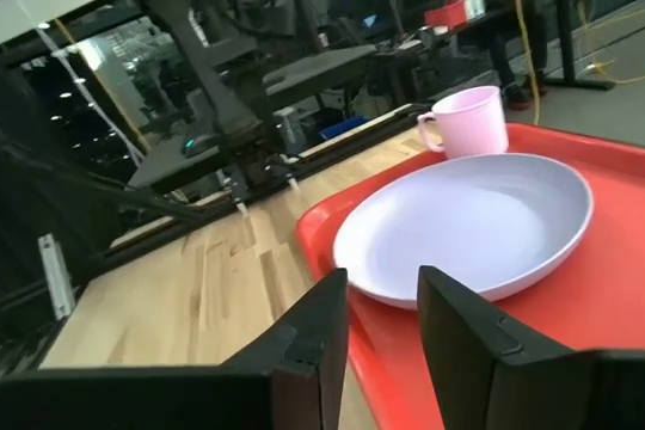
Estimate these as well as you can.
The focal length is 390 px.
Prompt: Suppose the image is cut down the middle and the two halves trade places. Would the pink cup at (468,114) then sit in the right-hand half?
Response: no

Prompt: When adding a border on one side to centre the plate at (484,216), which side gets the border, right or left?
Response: right

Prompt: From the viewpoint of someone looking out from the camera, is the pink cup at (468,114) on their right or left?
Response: right

